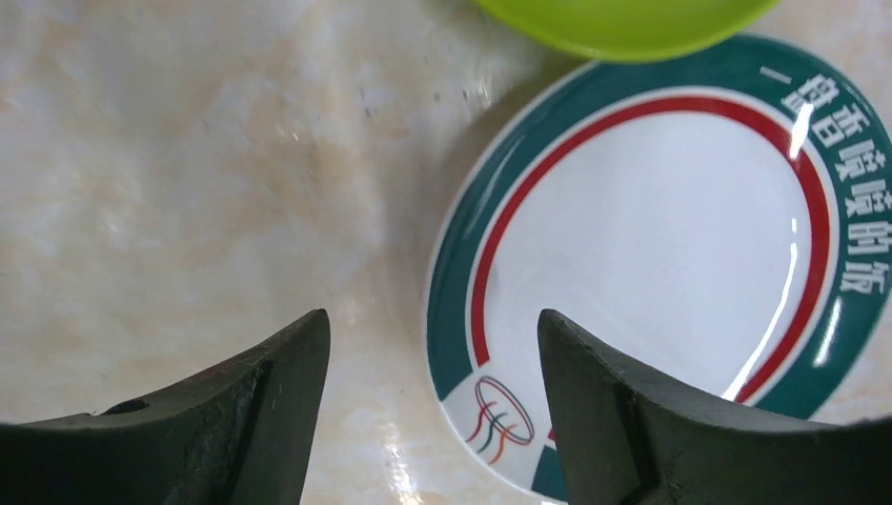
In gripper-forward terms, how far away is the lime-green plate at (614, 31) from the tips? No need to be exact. 3 in.
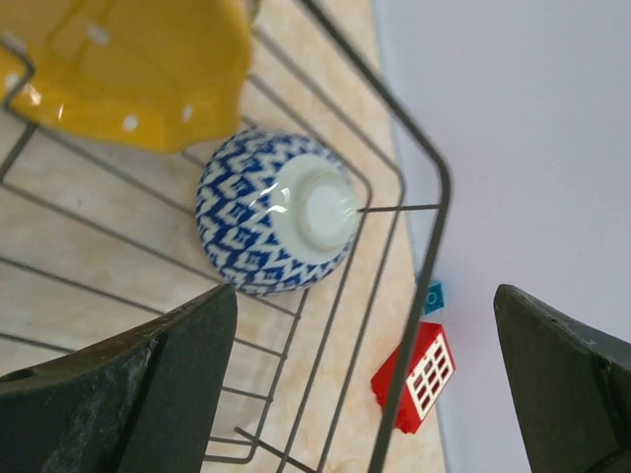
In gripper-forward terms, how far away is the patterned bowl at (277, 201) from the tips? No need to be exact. 4 in.
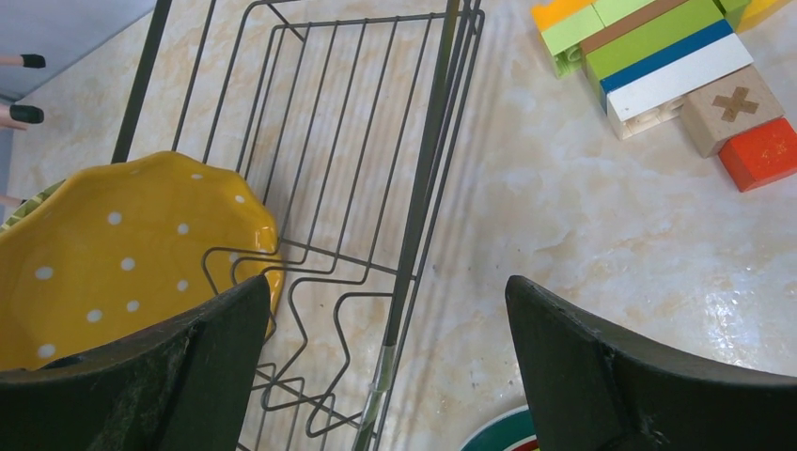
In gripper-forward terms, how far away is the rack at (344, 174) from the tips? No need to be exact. 7 in.
